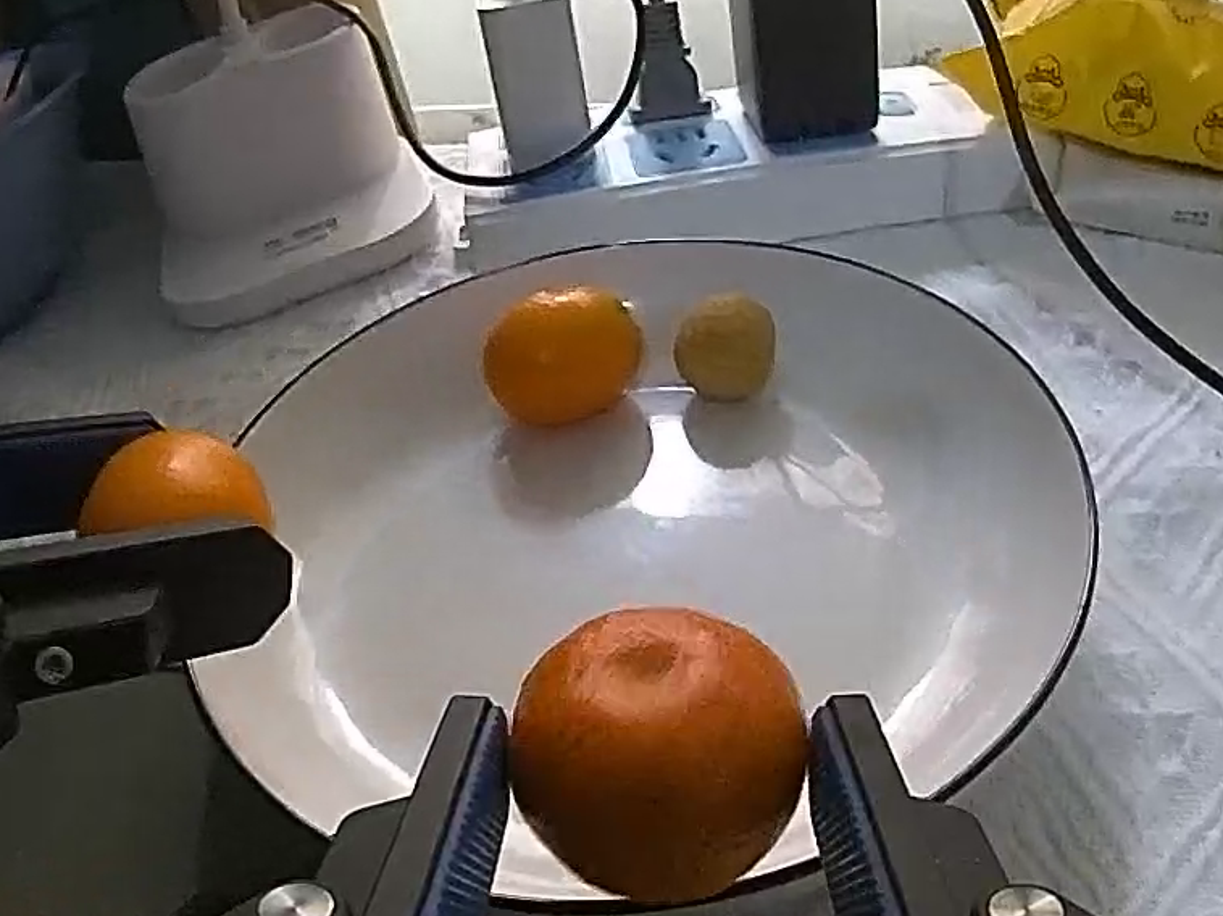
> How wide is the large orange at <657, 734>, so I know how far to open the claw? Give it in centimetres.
3.6 cm
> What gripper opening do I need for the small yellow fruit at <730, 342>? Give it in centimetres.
2.3 cm
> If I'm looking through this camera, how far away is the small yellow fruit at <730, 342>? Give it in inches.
9.0 in
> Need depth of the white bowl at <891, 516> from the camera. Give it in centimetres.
20.2 cm
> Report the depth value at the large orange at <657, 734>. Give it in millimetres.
110 mm
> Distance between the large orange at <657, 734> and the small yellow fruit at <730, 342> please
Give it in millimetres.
134 mm
